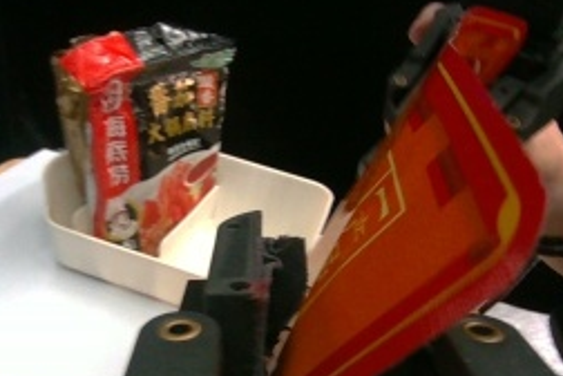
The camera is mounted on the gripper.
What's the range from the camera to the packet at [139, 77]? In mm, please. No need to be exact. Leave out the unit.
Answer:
362
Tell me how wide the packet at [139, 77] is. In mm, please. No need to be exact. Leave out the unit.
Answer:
137
